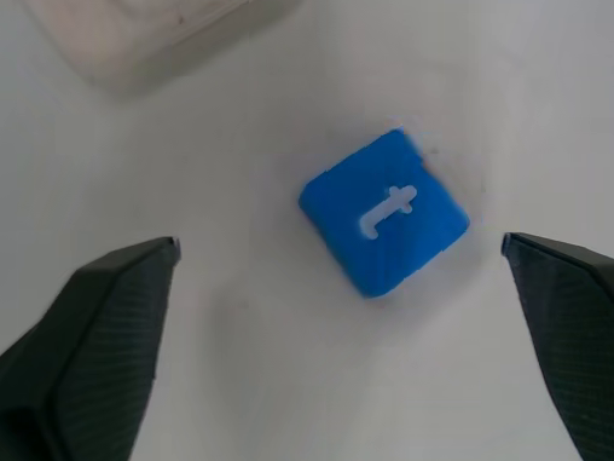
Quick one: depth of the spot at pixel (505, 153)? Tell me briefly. 0.13 metres, roughly.
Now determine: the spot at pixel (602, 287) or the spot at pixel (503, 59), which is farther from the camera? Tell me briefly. Probably the spot at pixel (503, 59).
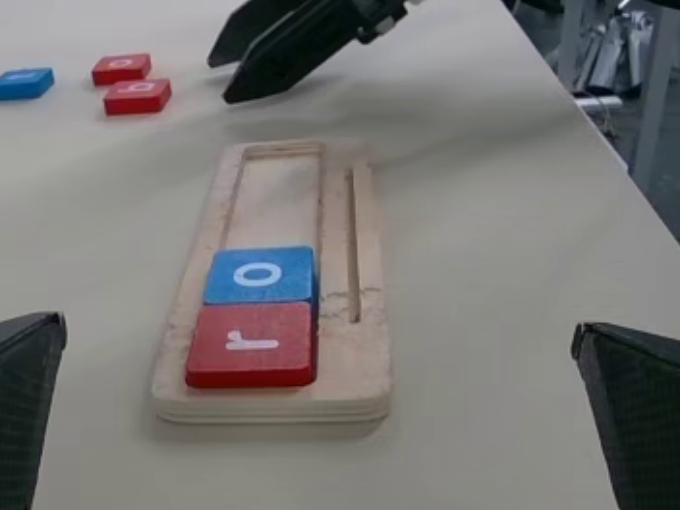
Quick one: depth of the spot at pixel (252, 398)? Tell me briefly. 0.18 metres, roughly.
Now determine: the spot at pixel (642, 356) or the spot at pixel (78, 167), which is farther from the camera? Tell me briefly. Probably the spot at pixel (78, 167).
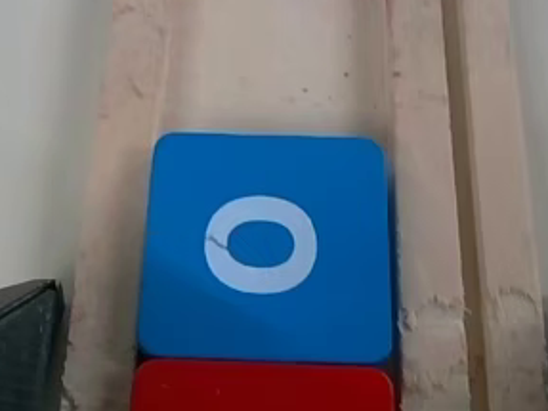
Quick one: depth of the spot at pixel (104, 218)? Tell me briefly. 0.10 metres, roughly.
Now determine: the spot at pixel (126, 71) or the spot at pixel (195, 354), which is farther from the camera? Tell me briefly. Probably the spot at pixel (126, 71).
